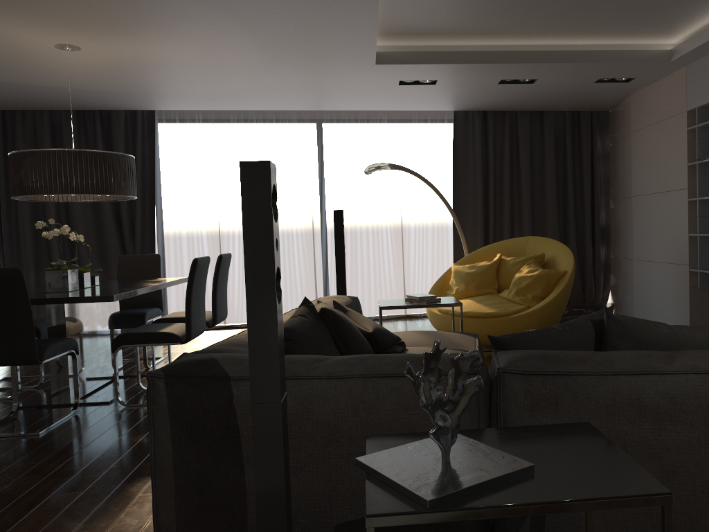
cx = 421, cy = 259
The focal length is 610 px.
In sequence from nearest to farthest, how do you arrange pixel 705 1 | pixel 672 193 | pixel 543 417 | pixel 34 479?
pixel 543 417 → pixel 34 479 → pixel 705 1 → pixel 672 193

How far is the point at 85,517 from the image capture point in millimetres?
2416

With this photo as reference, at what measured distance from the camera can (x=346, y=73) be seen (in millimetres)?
5353

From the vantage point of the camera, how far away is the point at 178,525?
1.87 metres

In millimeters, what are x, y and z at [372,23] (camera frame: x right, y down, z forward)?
(-331, -1594, 4103)

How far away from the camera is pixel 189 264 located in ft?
23.6

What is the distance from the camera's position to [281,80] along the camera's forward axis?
5.54m

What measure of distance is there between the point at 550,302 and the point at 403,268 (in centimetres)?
285

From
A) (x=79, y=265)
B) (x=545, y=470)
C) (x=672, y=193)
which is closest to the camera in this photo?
(x=545, y=470)

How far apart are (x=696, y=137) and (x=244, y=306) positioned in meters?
5.21

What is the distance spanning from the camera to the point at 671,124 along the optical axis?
19.0 ft

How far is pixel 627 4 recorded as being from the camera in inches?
174

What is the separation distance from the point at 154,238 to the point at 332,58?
3.38m

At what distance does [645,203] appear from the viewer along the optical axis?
639cm

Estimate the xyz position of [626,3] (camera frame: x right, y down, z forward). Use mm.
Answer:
(1493, -1857, 4419)

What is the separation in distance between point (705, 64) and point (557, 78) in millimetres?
1279

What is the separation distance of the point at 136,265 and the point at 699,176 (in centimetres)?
512

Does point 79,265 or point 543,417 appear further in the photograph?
point 79,265

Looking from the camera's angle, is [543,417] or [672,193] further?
[672,193]

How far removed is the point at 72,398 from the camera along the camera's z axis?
4119 mm

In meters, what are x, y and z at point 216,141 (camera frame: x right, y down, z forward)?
(-2.42, -1.39, 7.18)

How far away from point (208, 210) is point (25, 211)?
6.12 feet

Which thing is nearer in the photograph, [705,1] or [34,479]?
[34,479]
